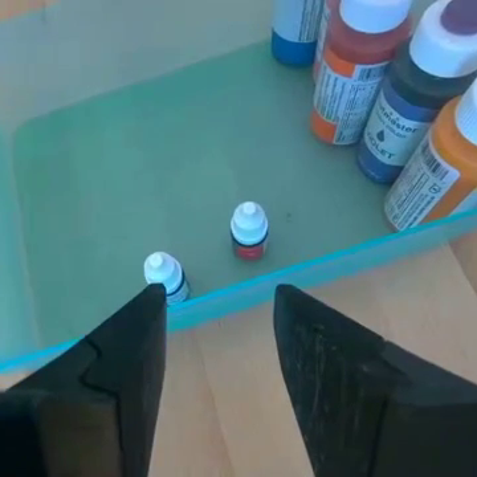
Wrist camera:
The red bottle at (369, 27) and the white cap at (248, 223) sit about 9.5 cm from each other.
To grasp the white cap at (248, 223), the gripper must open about 1.7 cm.
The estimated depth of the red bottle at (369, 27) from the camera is 17.4 cm.
